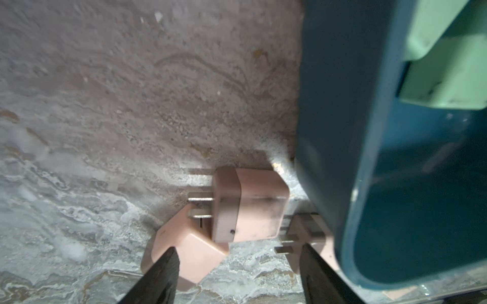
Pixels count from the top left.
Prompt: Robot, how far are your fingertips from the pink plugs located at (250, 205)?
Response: The pink plugs located at (250, 205) is 2.4 centimeters away.

